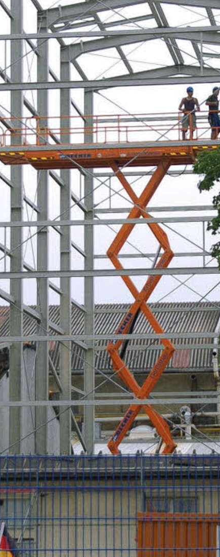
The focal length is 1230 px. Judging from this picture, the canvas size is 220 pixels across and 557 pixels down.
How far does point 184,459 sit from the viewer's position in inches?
586

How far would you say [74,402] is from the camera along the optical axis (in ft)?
101

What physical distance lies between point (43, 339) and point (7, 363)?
37.0 ft

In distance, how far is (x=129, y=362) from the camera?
193 feet

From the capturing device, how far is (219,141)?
30.7 metres

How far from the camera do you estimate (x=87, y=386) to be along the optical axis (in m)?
38.2

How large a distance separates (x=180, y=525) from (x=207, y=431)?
3910 cm

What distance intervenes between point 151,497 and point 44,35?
19854 millimetres

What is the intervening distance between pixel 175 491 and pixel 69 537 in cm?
144

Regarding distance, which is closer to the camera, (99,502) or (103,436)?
(99,502)

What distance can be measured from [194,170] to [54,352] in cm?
3880

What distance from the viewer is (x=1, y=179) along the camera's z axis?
109 feet

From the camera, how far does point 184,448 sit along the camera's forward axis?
39.2 metres

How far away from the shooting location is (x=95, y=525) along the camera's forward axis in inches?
449

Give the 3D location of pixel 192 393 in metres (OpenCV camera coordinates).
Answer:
(2.36, 3.28, 35.07)

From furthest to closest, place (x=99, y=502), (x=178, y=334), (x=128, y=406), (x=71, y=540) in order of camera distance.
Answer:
(x=128, y=406) → (x=178, y=334) → (x=71, y=540) → (x=99, y=502)

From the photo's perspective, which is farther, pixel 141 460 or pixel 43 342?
pixel 43 342

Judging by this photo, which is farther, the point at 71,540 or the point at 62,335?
the point at 62,335

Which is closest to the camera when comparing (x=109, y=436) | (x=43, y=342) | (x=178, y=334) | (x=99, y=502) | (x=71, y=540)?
(x=99, y=502)

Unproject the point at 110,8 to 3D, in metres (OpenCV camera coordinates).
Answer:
(0.01, -7.55, 34.20)

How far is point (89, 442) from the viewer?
123 feet

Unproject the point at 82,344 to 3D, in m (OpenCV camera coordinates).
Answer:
(-0.86, 2.04, 38.11)

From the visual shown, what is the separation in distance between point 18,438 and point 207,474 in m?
21.1
